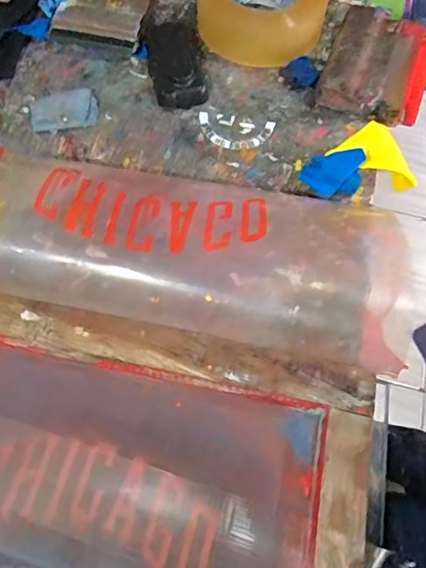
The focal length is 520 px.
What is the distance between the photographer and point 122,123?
482 millimetres

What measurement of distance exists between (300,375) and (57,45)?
0.42 meters

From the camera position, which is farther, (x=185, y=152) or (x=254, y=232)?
(x=185, y=152)

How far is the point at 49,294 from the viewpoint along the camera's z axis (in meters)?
0.37

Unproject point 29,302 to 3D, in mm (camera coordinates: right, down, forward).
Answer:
(-131, 12, 372)

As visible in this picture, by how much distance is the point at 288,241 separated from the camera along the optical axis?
0.43 m

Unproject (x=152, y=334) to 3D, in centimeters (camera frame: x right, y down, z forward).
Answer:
(-4.2, 3.3, 36.3)

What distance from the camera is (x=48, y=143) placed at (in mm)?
469

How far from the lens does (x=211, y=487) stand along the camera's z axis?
361 millimetres

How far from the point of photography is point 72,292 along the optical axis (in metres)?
0.37

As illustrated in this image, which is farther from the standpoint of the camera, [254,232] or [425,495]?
[425,495]

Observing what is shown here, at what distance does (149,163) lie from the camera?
0.47 meters

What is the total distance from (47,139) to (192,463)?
0.31 metres

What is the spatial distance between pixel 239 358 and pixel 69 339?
0.12 meters

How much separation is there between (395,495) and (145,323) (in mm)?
231

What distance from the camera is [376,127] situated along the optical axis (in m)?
0.48

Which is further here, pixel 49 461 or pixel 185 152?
pixel 185 152

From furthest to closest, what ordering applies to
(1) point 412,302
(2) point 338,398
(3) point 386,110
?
(1) point 412,302 → (3) point 386,110 → (2) point 338,398

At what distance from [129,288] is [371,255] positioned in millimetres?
208

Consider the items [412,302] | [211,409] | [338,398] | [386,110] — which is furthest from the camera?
[412,302]

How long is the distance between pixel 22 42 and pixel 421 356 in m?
0.96

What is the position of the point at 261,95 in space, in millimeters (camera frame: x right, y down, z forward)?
(48, -190, 500)

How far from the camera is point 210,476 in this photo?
0.36 meters
